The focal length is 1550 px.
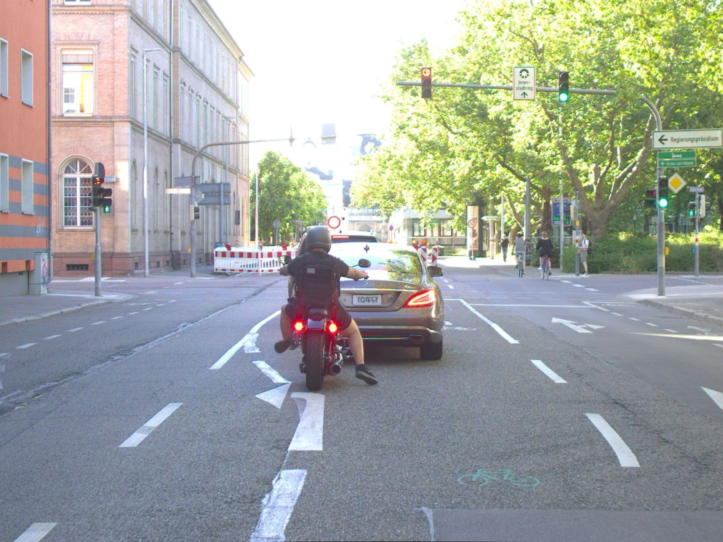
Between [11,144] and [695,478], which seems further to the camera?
[11,144]

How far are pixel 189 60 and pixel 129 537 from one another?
212 feet

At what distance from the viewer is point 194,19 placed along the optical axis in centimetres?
7126

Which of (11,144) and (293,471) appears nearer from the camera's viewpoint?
(293,471)

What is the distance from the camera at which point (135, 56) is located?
58.8m

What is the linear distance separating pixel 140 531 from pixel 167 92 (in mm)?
58560

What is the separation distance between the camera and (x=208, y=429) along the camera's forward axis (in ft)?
40.4

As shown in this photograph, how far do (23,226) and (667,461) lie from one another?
2872 cm

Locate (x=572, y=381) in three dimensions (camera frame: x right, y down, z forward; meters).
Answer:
(2.25, 1.18, 16.51)

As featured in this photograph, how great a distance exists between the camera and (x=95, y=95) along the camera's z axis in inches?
2328

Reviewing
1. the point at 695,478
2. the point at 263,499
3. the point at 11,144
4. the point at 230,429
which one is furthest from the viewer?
the point at 11,144

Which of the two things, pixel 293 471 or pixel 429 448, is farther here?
pixel 429 448

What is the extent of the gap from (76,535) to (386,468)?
9.10ft

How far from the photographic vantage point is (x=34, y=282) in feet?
129

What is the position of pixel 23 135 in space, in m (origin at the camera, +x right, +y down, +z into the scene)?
(-8.15, -3.25, 37.40)

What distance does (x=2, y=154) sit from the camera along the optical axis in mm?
35370

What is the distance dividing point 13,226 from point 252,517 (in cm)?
2906

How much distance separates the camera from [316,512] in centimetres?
860

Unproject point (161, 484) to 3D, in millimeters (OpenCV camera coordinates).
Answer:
(-1222, 1303, 9507)

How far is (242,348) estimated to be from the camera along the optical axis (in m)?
21.1

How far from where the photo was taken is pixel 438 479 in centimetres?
980

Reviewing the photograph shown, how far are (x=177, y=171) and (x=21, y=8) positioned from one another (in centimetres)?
3144

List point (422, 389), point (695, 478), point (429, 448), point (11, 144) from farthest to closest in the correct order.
1. point (11, 144)
2. point (422, 389)
3. point (429, 448)
4. point (695, 478)
